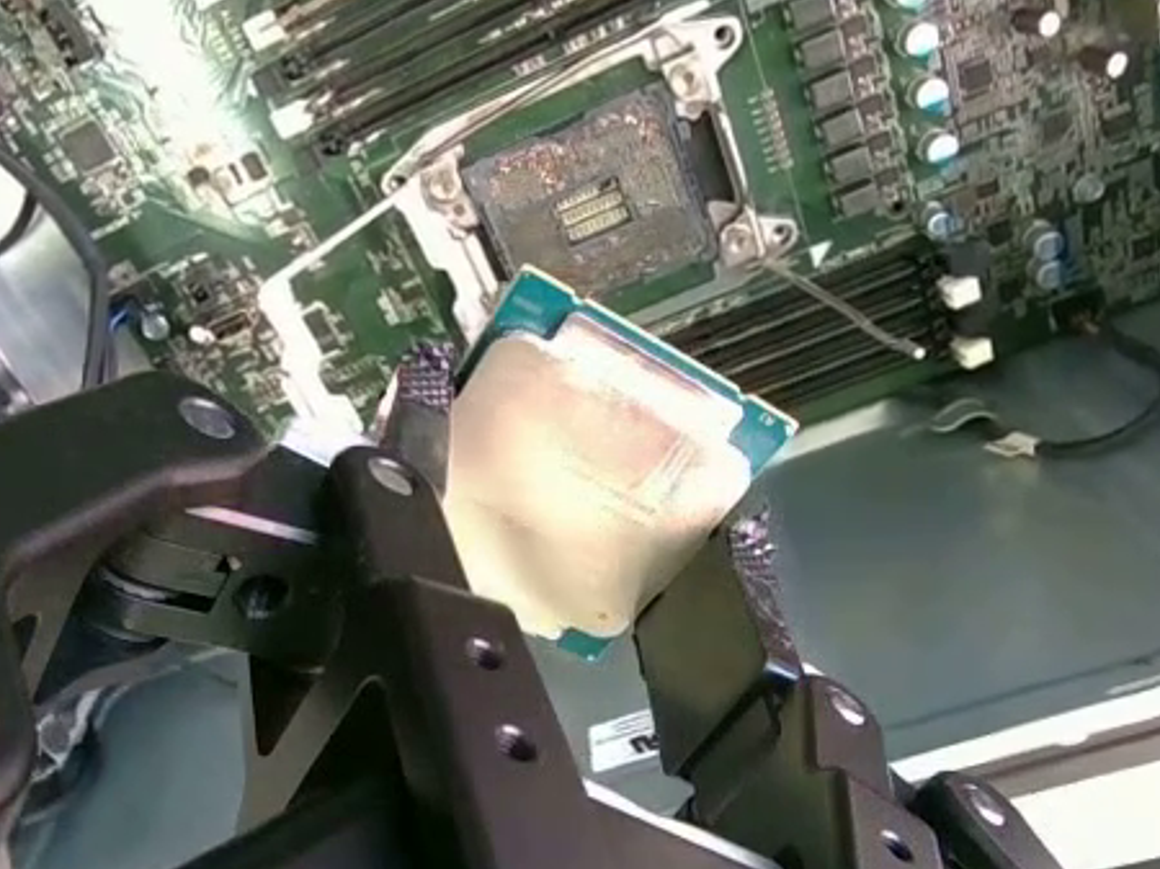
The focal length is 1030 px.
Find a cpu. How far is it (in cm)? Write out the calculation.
Pixel: (601, 465)
Endpoints: (451, 401), (695, 545)
Size in pixels = sqrt((695 - 451)^2 + (545 - 401)^2) = 283 px
Physical size: about 4.2 cm
Depth = focal length * physical size / size in pixels = 1030 * 4.2 / 283 = 15.3 cm
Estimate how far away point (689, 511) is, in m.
0.15
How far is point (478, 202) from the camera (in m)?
0.28
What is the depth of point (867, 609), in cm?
25.7
